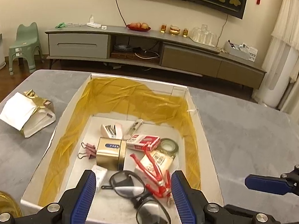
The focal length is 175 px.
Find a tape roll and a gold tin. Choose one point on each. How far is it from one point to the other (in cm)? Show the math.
Tape roll: pixel (169, 146), depth ≈ 38.5 cm
Gold tin: pixel (110, 153), depth ≈ 30.2 cm
Difference across the image ≈ 12.0 cm
Depth difference = 38.5 − 30.2 = 8.3 cm
Distance = √(difference across the image² + depth difference²) = √(12.0² + 8.3²) = 14.6 cm
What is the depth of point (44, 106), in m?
0.376
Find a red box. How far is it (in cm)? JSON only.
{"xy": [143, 142], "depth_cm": 34.7}
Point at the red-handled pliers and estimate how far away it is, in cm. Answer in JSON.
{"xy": [153, 178], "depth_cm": 28.8}
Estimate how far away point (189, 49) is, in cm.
140.5
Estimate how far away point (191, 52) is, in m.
1.399
